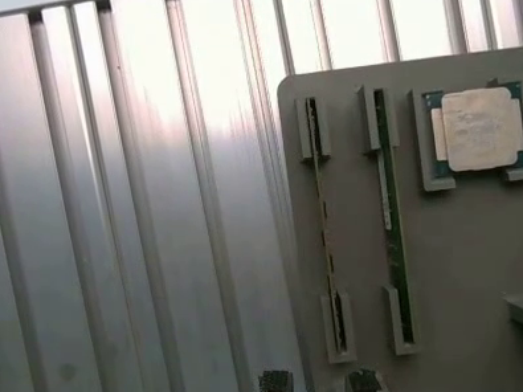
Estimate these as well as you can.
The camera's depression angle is 87°.
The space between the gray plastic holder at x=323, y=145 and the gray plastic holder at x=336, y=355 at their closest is 7.2 cm.
